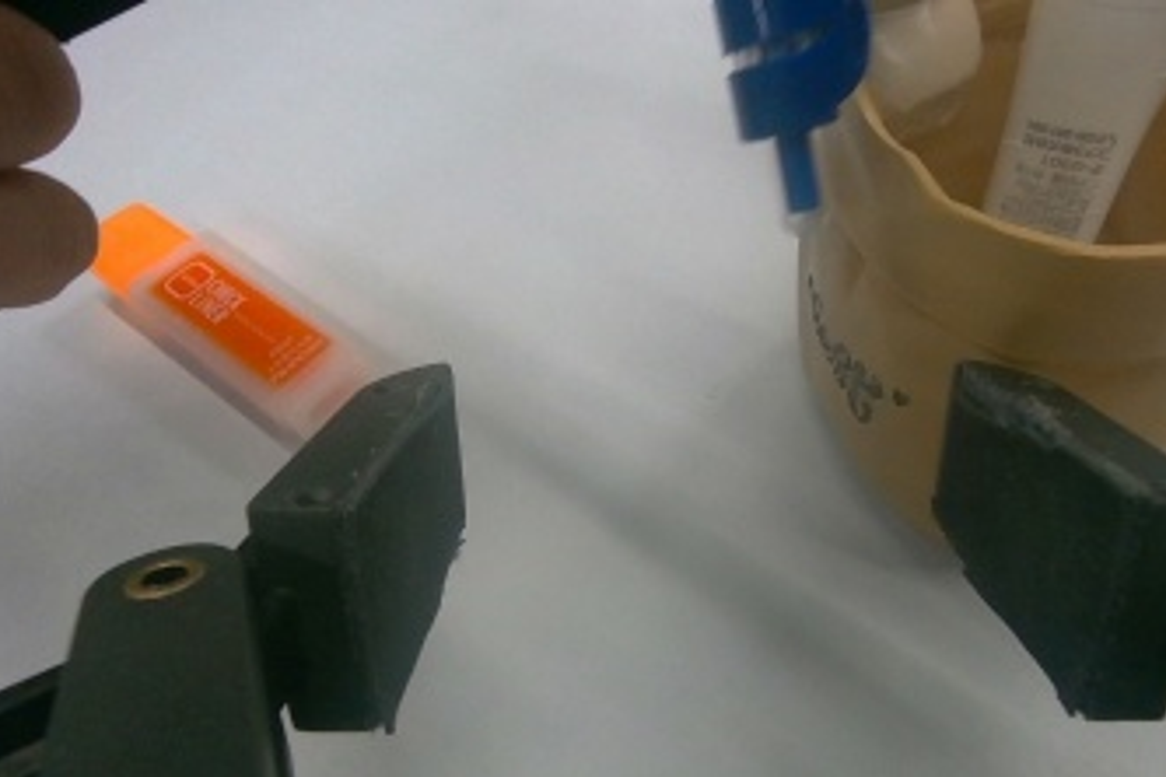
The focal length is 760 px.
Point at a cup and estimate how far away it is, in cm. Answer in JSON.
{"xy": [1129, 299], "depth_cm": 8.5}
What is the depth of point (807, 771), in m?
0.126
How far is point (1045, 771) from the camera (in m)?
0.120
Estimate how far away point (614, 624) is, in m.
0.147
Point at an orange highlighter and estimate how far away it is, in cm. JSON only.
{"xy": [229, 323], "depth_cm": 19.5}
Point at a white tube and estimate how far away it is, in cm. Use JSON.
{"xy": [1097, 106], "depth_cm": 11.4}
